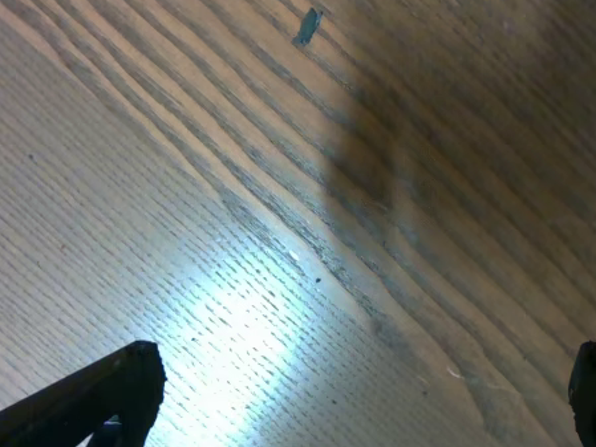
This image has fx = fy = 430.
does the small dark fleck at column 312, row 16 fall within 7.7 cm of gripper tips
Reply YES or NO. NO
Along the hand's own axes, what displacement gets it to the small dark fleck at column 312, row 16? left by 1.7 cm, up by 6.8 cm, forward by 10.9 cm
